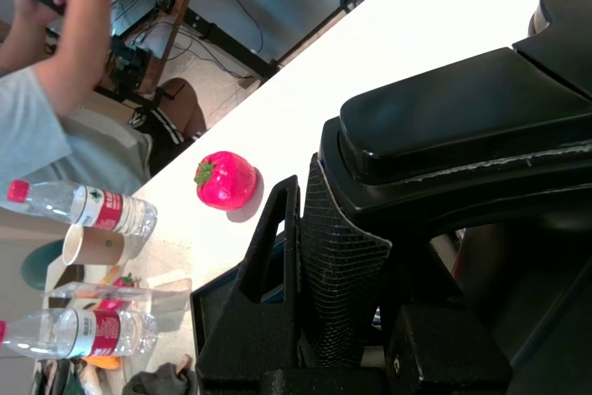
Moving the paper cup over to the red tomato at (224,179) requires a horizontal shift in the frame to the right.
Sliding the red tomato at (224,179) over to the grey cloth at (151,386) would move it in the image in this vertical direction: down.
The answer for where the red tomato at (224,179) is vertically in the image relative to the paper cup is up.
